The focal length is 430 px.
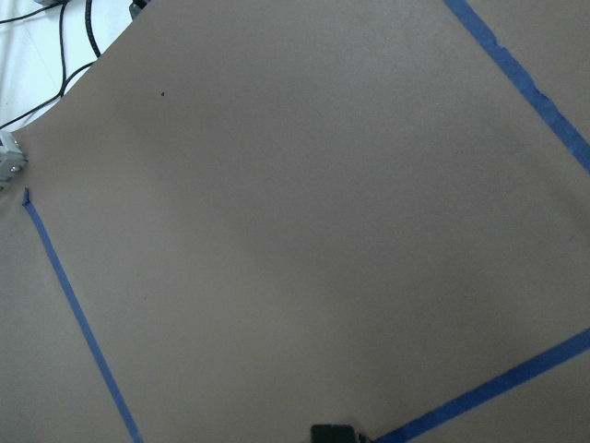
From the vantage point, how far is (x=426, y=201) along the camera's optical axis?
0.284 m

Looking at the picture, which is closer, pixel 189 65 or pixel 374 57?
pixel 374 57

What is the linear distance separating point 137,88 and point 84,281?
0.184 metres

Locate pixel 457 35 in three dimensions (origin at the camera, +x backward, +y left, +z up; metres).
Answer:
(-0.281, -0.107, 0.122)

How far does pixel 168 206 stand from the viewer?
14.27 inches

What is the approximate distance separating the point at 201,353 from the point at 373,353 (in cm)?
14.0

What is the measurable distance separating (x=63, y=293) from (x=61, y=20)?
385 mm

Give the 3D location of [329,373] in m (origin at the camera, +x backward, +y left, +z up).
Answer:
(-0.303, -0.024, -0.109)

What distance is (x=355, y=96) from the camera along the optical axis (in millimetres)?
306

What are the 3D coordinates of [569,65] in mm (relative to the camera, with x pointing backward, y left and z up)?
(-256, -165, 94)

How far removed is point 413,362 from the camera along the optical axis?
0.282 m

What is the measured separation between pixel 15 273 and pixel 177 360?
0.210 m

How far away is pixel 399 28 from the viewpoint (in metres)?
0.296

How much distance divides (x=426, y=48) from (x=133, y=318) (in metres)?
0.317

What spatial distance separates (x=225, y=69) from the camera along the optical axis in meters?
0.348

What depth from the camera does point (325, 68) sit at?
315 millimetres

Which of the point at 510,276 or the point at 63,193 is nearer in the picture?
the point at 510,276

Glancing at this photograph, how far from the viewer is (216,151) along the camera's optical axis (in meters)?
0.347

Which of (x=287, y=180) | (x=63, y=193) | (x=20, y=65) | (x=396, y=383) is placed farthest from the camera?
(x=20, y=65)

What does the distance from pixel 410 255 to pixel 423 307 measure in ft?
0.116

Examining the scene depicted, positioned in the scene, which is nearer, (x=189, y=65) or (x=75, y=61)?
(x=189, y=65)

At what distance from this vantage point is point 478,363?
26.8cm

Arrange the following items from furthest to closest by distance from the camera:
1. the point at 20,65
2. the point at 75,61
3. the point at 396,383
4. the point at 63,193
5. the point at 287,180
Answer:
the point at 20,65 → the point at 75,61 → the point at 63,193 → the point at 287,180 → the point at 396,383
